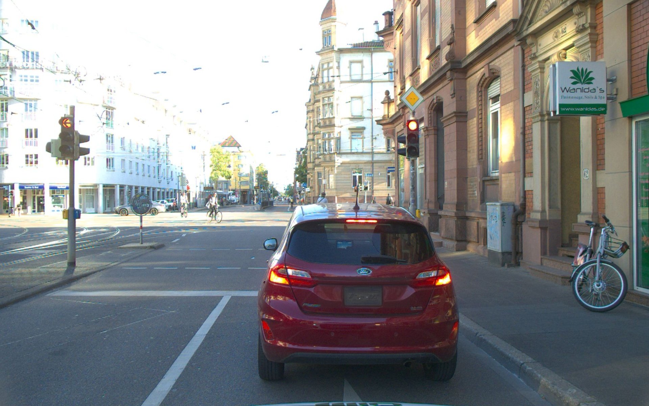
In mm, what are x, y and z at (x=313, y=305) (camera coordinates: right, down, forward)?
(-123, 767, 4157)

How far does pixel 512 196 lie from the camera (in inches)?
463

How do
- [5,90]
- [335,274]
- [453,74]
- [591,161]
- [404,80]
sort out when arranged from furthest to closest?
1. [5,90]
2. [404,80]
3. [453,74]
4. [591,161]
5. [335,274]

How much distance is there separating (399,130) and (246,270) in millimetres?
13548

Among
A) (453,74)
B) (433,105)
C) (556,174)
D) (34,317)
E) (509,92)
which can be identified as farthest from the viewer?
(433,105)

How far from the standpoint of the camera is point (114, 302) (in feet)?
26.1

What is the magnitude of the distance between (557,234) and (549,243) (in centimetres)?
20

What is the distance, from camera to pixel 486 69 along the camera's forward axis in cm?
1315

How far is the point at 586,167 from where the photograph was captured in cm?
872

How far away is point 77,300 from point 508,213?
8.17 meters

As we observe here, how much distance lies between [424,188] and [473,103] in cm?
616

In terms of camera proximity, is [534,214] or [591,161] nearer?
[591,161]

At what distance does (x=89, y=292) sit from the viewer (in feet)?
29.4

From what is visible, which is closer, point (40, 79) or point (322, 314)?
point (322, 314)

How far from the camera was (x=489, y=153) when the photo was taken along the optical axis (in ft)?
44.8

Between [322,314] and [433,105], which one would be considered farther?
[433,105]

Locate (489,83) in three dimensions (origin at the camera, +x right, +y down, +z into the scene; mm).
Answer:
(3953, -2735, 13472)

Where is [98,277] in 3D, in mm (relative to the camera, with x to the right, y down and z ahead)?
(-4406, 1418, 10418)

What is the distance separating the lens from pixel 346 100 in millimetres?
62800

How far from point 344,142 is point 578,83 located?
2182 inches

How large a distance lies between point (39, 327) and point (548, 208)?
847 centimetres

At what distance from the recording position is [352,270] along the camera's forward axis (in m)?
4.16

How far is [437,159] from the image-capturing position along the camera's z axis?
684 inches
